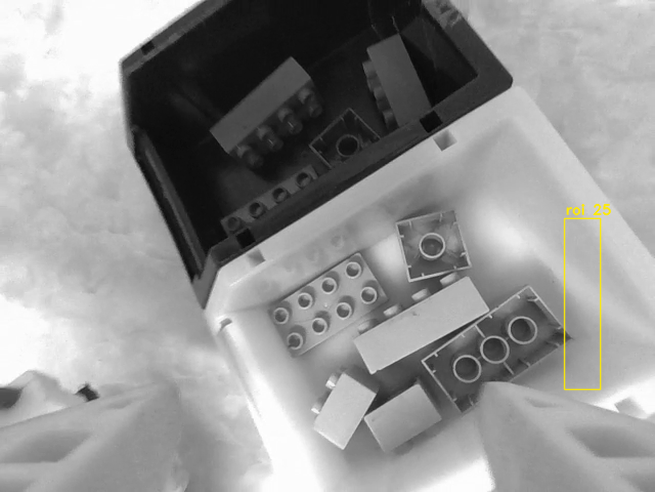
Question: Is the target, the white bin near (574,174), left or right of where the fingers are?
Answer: right

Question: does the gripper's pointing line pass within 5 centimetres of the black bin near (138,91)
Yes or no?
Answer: no

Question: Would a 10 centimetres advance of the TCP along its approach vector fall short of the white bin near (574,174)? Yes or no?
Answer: no

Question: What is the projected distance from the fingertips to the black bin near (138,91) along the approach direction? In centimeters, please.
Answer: 15.8 centimetres

